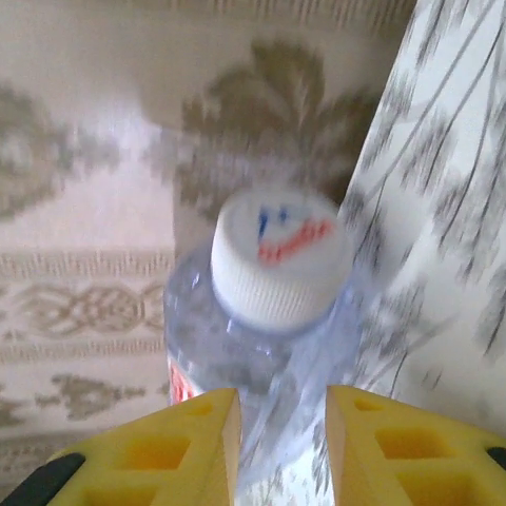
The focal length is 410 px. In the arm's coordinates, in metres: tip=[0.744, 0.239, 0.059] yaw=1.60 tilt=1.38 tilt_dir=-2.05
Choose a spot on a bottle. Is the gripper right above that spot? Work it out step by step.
Bottle: pixel (260, 308)
Where the gripper would land: (399, 398)
Error right in the picture: about 0.005 m (measured parallel to the ground, though from here the point appears left of the landing spot)
Error up in the picture: about 0.024 m
Picture right, in the arm's axes = (cos(yaw), sin(yaw)) = (cos(1.60), sin(1.60)) = (-0.029, 1.000)
Picture up, in the arm's axes = (-sin(yaw), cos(yaw)) = (-1.000, -0.029)
Move = error right * picture right + error up * picture up = 0.005 * (-0.029, 1.000) + 0.024 * (-1.000, -0.029) = (-0.024, 0.004) m
Goal = tip + move = (0.744, 0.239) + (-0.024, 0.004) = (0.720, 0.243) m
Distance to move = sqrt((-0.024)^2 + 0.004^2) = 0.024 m
Lined up (within 0.02 m)? 0.024 >= 0.02, so no
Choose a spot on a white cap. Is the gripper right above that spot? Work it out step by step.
White cap: pixel (281, 255)
Where the gripper would land: (399, 398)
Error right in the picture: about 0.008 m (measured parallel to the ground, though from here the point appears left of the landing spot)
Error up in the picture: about 0.035 m
Picture right, in the arm's axes = (cos(yaw), sin(yaw)) = (cos(1.60), sin(1.60)) = (-0.029, 1.000)
Picture up, in the arm's axes = (-sin(yaw), cos(yaw)) = (-1.000, -0.029)
Move = error right * picture right + error up * picture up = 0.008 * (-0.029, 1.000) + 0.035 * (-1.000, -0.029) = (-0.035, 0.007) m
Goal = tip + move = (0.744, 0.239) + (-0.035, 0.007) = (0.709, 0.246) m
Distance to move = sqrt((-0.035)^2 + 0.007^2) = 0.036 m
Lined up (within 0.02 m)? 0.036 >= 0.02, so no
